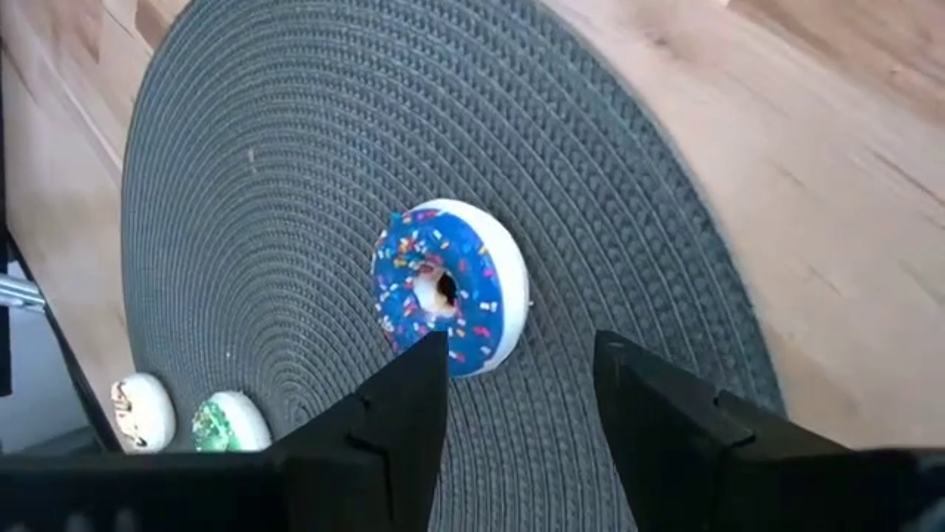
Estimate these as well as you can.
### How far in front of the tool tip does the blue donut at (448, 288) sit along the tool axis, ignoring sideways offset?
Close to 27 mm.

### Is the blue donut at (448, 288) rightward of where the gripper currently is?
Nope

